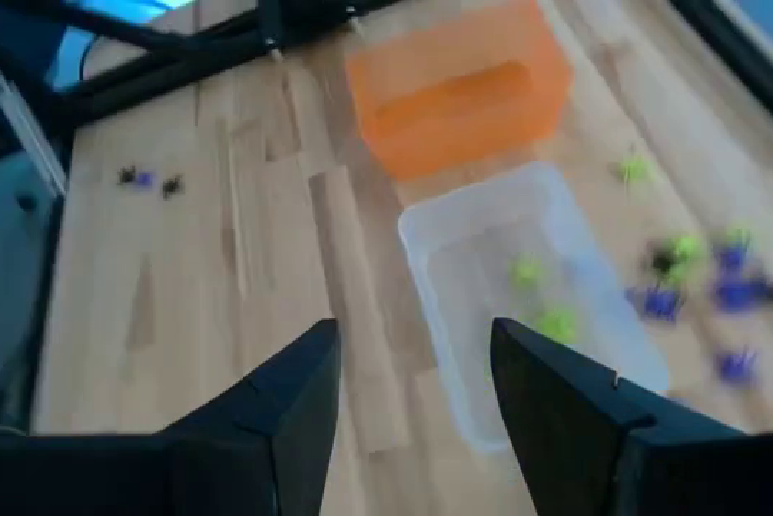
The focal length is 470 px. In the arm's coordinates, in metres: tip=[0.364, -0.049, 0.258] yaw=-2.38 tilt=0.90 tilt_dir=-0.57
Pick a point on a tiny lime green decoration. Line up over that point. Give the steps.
Tiny lime green decoration: pixel (556, 324)
Going straight down, the gripper lands at: (497, 455)
Gap right in the picture ≈ 0.055 m
Gap up in the picture ≈ 0.093 m
Picture right, in the arm's axes = (cos(yaw), sin(yaw)) = (cos(-2.38), sin(-2.38)) = (-0.724, -0.690)
Picture up, in the arm's axes = (-sin(yaw), cos(yaw)) = (0.690, -0.724)
Move = gap right * picture right + gap up * picture up = 0.055 * (-0.724, -0.690) + 0.093 * (0.690, -0.724) = (0.024, -0.105) m
Target = tip + move = (0.364, -0.049) + (0.024, -0.105) = (0.388, -0.154) m
Length of the move = sqrt(0.024^2 + (-0.105)^2) = 0.108 m
Lined up already (within 0.02 m)? 0.108 >= 0.02, so no
